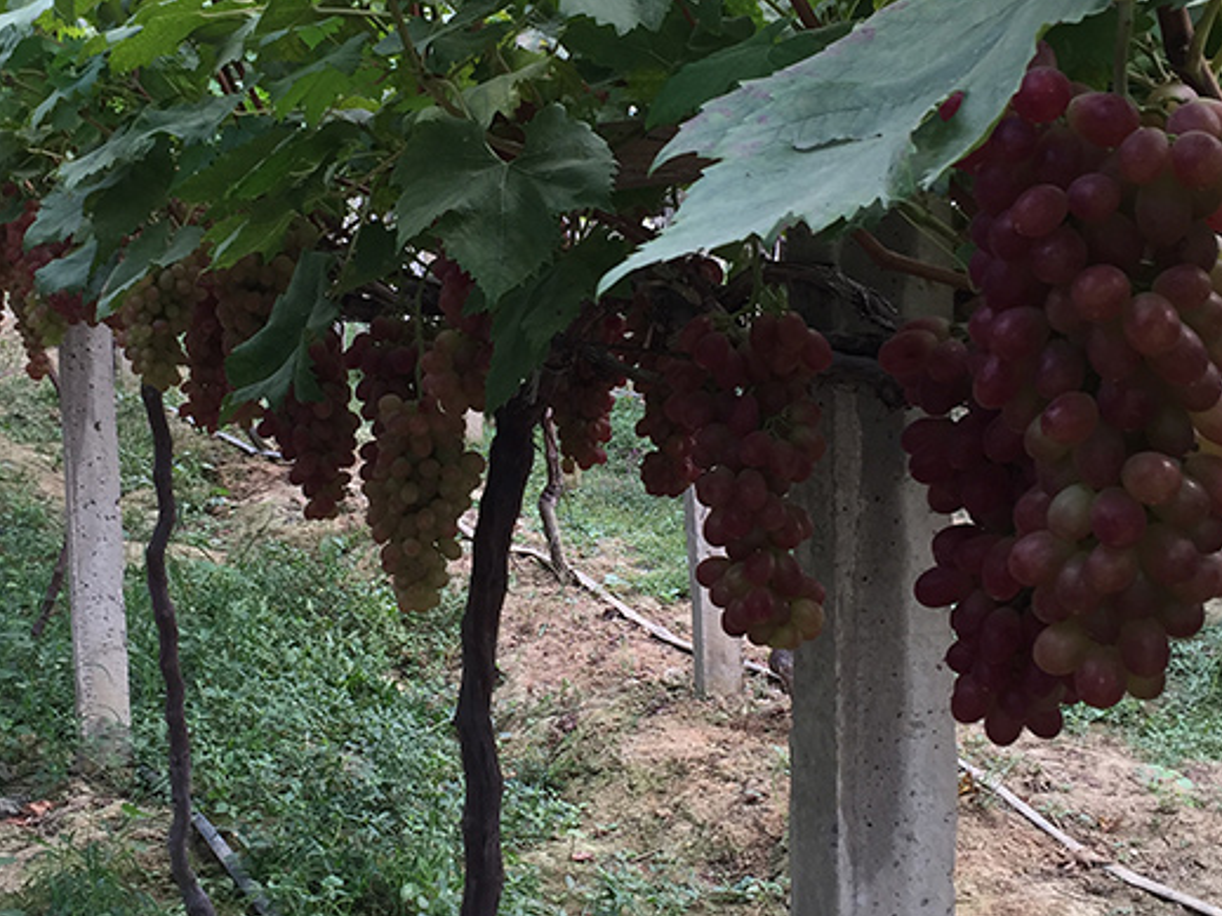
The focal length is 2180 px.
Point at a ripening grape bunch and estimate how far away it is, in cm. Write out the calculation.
Position in the image: (1088, 392)
Opposite edges: (1032, 731), (1136, 109)
Span in pixels = sqrt((1136 - 1032)^2 + (731 - 109)^2) = 631 px
Actual span: about 21.8 cm
Depth = focal length * actual span / span in pixels = 2180 * 21.8 / 631 = 75.3 cm
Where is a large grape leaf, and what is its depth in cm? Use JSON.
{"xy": [888, 88], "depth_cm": 70.9}
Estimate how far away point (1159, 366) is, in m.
0.749
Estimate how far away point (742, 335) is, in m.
1.008
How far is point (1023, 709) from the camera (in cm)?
79.9
